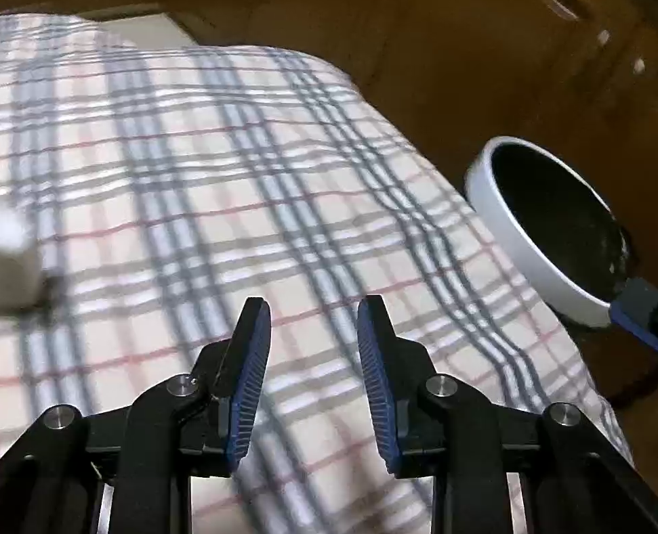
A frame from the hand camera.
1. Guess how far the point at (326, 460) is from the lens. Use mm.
175 mm
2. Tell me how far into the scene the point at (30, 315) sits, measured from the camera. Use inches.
6.5 in
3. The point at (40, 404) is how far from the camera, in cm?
14.7 cm
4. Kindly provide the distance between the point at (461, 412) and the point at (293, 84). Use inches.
13.1 in
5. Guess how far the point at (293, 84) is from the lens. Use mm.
343 mm
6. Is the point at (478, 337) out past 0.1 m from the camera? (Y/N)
Y
